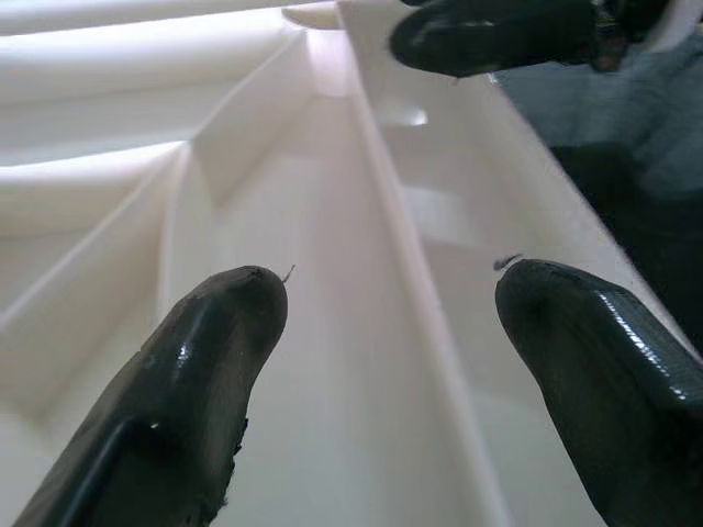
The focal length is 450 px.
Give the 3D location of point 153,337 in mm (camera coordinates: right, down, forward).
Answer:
(-32, 12, 70)

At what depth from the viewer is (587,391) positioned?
73 millimetres

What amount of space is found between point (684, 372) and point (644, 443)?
11 millimetres

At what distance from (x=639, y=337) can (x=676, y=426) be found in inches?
0.51

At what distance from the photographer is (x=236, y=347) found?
0.072 m

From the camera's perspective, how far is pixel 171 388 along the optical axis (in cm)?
5.7

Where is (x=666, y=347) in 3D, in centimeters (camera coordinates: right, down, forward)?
(4.4, 1.2, 6.3)

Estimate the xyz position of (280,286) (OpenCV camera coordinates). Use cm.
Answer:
(-1.7, 0.5, 10.1)

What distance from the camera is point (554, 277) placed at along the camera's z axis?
7.8 cm

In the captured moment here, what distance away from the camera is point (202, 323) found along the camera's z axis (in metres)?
0.067

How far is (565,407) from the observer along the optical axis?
7.7 centimetres

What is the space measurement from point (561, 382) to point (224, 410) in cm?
5.7

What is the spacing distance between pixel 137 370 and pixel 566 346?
0.219 ft

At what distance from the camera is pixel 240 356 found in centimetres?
7.4

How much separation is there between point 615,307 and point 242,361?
5.9 cm

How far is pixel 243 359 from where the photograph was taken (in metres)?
0.077

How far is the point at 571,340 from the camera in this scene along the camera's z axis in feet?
0.237
